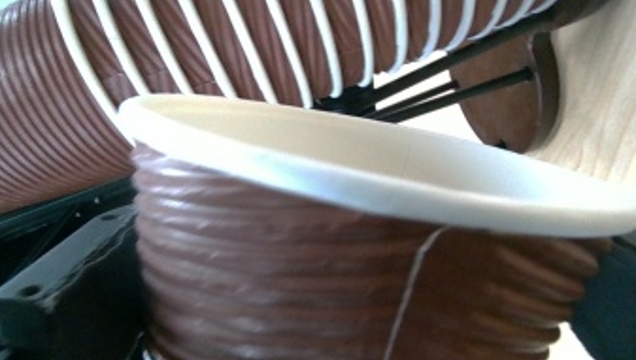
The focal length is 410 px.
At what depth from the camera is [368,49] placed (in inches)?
6.35

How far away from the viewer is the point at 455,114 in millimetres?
363

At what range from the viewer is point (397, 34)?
160 millimetres

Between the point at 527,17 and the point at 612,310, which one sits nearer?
the point at 612,310

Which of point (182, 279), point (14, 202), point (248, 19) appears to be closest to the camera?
point (182, 279)

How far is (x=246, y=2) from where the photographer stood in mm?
143

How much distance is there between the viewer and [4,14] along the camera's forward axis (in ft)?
0.494

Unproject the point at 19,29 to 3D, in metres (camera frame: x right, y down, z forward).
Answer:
(-0.105, -0.053, 0.145)

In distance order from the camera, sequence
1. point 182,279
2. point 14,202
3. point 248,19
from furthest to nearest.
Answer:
point 14,202 > point 248,19 > point 182,279

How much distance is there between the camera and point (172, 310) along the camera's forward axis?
64 millimetres

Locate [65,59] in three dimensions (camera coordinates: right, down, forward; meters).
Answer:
(-0.087, -0.042, 0.142)

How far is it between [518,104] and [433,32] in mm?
108

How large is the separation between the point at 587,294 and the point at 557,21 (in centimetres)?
15.8

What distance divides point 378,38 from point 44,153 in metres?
0.135

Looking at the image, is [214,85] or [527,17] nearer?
[214,85]

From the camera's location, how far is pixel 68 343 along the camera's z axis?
0.196 ft

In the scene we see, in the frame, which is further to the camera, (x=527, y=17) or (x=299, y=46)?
(x=527, y=17)

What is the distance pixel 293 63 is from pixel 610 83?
0.145 meters

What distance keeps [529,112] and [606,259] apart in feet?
0.613

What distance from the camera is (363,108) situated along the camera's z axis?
0.651ft

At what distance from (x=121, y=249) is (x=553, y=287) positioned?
0.074 meters

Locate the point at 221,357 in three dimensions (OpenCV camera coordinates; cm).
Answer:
(-1.4, 2.7, 6.1)

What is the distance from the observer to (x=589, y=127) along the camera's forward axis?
208 mm
